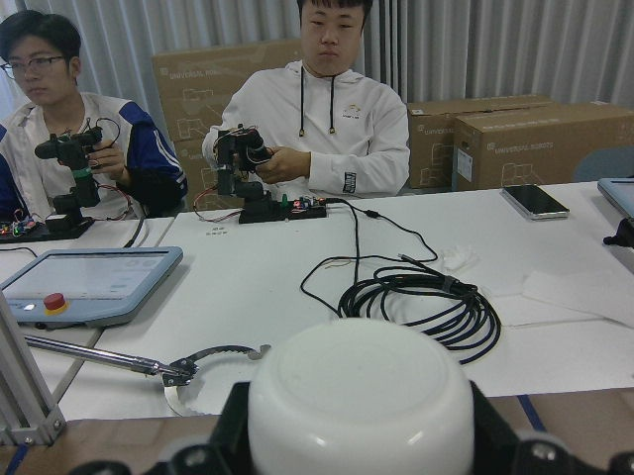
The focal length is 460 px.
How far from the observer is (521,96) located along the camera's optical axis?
3.090 metres

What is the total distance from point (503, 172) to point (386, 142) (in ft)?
4.843

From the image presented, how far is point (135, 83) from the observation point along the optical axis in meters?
3.107

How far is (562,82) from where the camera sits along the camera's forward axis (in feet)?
10.408

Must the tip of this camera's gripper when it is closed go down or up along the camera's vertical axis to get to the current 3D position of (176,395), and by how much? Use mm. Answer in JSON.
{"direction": "down", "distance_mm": 140}

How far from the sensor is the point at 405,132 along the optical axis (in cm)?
134.5

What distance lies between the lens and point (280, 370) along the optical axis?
0.403ft

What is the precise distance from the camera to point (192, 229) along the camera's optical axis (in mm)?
1030

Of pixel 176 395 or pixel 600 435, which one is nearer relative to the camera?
pixel 600 435

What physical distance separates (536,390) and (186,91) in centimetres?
260.7

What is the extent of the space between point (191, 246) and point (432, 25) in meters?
2.704

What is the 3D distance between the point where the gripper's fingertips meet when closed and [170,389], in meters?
0.485

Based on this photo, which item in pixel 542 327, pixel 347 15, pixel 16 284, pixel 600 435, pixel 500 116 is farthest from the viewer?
pixel 500 116

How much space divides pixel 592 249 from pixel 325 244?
48.3 cm

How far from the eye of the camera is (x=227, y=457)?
0.371 feet

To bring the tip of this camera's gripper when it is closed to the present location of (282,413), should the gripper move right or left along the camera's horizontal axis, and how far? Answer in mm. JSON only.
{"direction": "left", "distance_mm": 20}

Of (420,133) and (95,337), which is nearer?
(95,337)

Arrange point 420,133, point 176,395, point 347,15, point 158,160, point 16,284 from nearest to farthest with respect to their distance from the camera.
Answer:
point 176,395 → point 16,284 → point 347,15 → point 158,160 → point 420,133

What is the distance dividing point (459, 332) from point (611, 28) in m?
3.306

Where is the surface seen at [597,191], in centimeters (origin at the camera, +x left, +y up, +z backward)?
(-62.2, 10.3, -102.6)

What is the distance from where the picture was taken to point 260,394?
0.118 meters

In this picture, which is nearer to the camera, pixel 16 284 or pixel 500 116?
pixel 16 284

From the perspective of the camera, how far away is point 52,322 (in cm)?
70.2

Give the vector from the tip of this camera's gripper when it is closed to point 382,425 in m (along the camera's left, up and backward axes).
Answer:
(-0.002, 0.016, 0.057)

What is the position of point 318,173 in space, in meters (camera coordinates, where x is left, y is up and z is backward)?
(0.002, 0.169, -1.218)

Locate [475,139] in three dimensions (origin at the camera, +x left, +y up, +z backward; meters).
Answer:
(-0.852, 0.536, -2.503)

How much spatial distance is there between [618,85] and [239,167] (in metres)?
3.210
